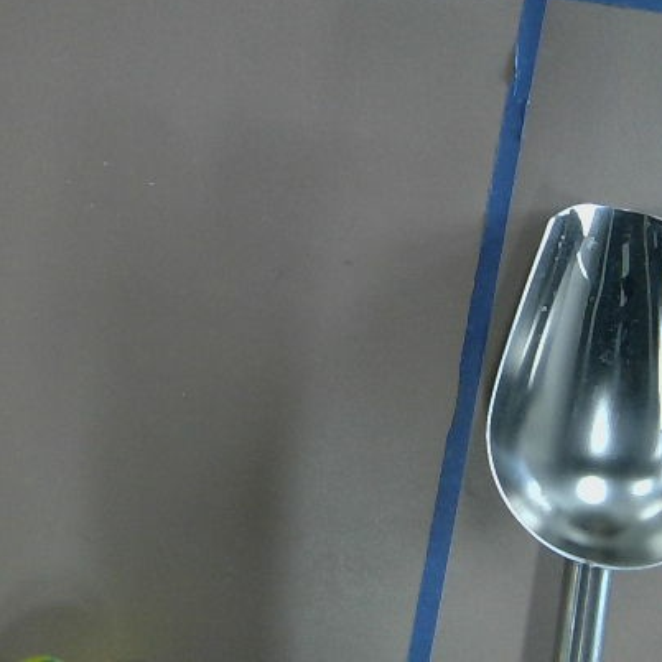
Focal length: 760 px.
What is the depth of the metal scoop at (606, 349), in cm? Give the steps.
Actual size ≈ 14.9 cm
Endpoints: (600, 205), (616, 569)
Apparent size = √((616 - 600)² + (569 - 205)²) = 364 px
Depth = focal length · actual size / apparent size = 760 · 14.9 / 364 = 31.1 cm
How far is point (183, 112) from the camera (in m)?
0.348
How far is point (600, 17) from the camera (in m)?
0.338
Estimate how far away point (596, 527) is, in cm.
30.7
